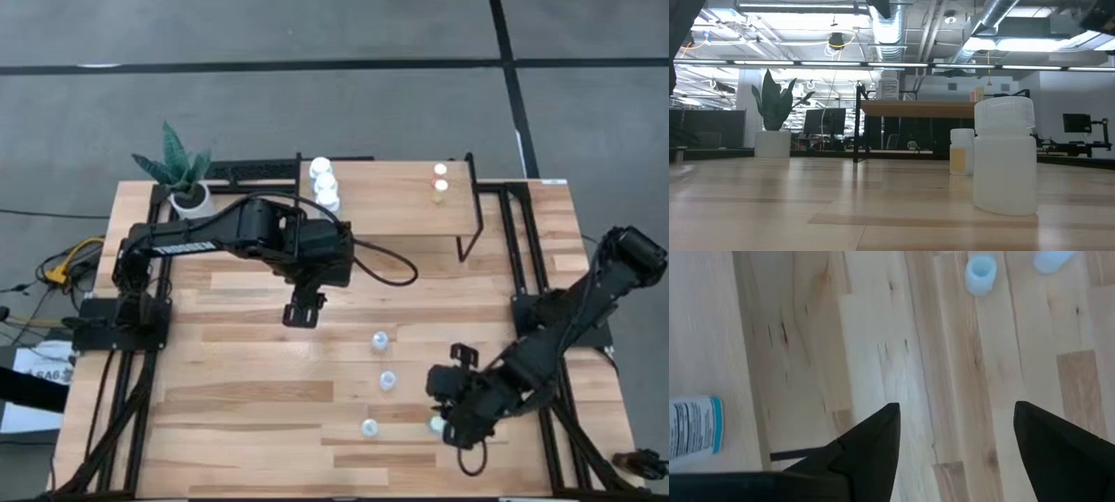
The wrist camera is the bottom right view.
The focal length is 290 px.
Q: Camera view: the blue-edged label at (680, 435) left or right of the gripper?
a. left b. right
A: a
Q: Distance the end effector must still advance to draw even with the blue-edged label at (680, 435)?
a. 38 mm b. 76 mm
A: b
